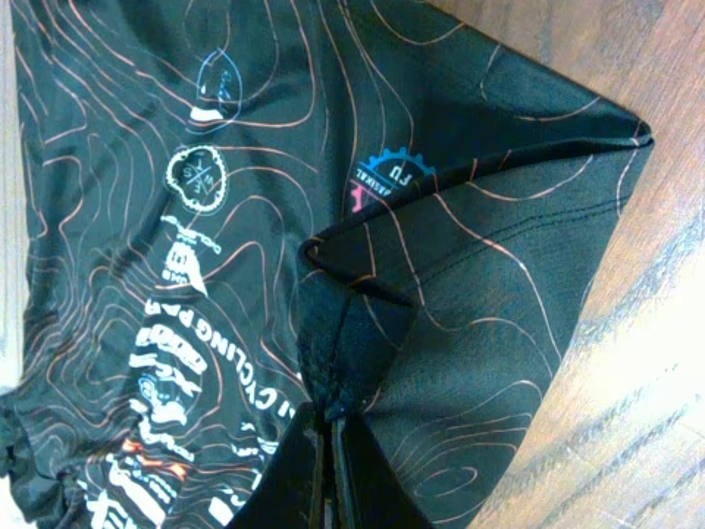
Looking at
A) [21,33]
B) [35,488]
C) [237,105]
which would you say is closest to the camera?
[237,105]

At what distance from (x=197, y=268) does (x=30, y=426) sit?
333mm

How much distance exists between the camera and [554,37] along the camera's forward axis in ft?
0.531

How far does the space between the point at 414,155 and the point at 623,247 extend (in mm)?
82

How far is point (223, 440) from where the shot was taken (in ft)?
1.037

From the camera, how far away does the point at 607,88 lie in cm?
15.9

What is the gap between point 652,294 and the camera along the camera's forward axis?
0.553 ft

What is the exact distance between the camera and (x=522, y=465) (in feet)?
0.696

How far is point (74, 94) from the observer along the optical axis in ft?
0.979

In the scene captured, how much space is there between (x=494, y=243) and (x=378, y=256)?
0.135 ft

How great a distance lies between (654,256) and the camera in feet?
0.543

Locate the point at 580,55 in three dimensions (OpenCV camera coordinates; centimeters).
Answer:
(7.5, -6.9, 16.0)

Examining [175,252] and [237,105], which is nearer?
[237,105]

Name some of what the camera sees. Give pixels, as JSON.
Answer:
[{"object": "jersey", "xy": [344, 346]}]

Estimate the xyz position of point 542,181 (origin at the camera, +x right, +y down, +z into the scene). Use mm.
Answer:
(64, -28, 165)

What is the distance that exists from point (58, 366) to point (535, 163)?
17.04 inches

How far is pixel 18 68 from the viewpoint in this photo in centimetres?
32.6

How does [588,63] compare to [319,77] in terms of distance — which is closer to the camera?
[588,63]
